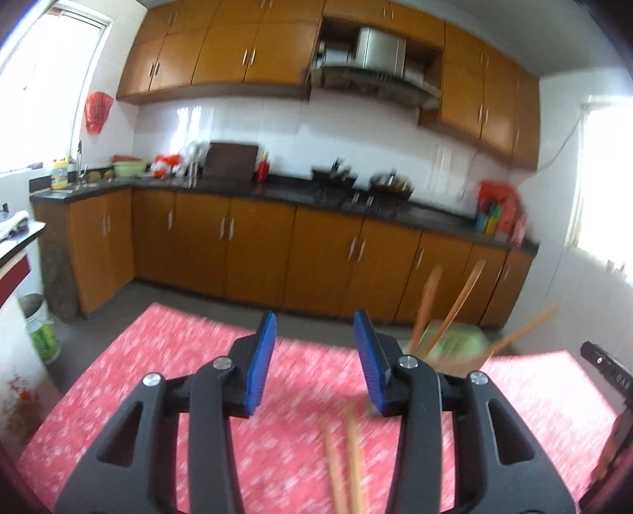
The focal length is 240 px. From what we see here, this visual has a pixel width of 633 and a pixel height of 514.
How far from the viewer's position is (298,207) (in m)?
1.304

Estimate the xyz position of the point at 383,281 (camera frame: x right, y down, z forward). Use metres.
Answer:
(0.421, 0.145, 1.467)

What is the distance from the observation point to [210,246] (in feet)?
4.514

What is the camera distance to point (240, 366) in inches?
3.15

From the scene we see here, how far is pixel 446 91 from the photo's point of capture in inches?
47.43

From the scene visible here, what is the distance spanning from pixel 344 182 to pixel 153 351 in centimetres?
135.2

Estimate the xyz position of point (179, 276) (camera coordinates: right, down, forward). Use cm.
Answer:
(-91.6, 12.5, 145.8)

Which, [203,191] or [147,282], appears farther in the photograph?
[147,282]

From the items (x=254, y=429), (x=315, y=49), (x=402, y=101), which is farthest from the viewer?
(x=402, y=101)

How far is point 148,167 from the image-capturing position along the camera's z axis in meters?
1.648

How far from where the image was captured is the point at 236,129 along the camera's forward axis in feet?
5.432

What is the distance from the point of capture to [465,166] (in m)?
1.725

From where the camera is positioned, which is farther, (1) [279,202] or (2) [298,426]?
(1) [279,202]

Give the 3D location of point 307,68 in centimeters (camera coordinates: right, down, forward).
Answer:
(-4.8, -119.3, 119.1)

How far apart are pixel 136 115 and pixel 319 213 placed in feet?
6.685

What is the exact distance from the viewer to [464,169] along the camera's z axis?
173.4 cm

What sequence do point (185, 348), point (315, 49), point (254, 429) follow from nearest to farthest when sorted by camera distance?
point (254, 429)
point (185, 348)
point (315, 49)

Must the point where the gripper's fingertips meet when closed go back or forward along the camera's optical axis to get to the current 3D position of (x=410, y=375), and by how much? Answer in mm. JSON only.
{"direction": "back", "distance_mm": 59}

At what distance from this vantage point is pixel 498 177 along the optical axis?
1.736m

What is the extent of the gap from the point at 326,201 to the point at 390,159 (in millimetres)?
786

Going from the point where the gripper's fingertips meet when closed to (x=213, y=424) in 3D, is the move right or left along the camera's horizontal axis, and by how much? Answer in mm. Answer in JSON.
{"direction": "left", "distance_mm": 28}

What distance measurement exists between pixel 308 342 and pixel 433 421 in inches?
54.13

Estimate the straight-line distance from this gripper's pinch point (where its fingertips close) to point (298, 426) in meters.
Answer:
0.236

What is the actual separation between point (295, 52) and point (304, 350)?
165.8 cm

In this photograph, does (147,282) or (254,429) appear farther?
(147,282)

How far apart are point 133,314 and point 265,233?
993 mm

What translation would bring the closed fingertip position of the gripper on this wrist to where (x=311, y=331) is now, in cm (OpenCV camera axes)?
(-2.3, 41.6, 132.5)
